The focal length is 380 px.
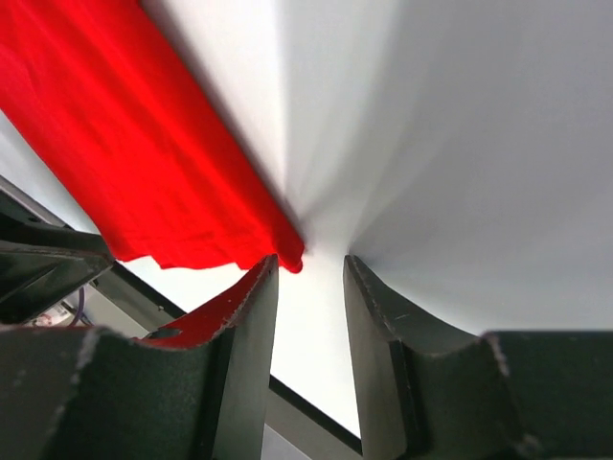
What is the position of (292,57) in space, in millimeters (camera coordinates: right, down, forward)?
(-5, -60, 121)

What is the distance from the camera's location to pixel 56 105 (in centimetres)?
22.6

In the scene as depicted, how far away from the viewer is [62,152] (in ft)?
0.89

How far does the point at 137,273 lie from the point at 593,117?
38.3 cm

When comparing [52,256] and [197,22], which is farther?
[52,256]

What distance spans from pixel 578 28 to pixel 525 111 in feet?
0.07

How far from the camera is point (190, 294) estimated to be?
1.055 ft

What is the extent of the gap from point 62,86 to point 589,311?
27.6cm

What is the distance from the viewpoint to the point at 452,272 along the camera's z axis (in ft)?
0.46

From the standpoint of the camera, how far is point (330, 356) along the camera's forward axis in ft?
0.79

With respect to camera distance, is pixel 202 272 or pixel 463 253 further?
pixel 202 272

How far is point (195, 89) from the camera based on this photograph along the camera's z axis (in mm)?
154

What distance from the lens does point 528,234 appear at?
0.11m

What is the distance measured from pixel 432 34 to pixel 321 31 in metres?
0.03

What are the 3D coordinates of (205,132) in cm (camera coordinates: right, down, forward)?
(-4.5, -4.7, 16.0)

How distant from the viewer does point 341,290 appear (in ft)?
0.62

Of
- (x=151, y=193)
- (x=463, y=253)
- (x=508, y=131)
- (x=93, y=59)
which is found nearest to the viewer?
(x=508, y=131)

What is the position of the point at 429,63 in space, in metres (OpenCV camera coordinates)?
(0.033, -0.048, 0.099)

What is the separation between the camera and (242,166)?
0.543 feet

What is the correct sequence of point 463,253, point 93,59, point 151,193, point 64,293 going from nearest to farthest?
point 463,253, point 93,59, point 151,193, point 64,293

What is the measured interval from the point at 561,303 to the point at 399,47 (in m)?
0.10

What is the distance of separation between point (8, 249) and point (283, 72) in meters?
0.27

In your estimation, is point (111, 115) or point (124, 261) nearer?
point (111, 115)
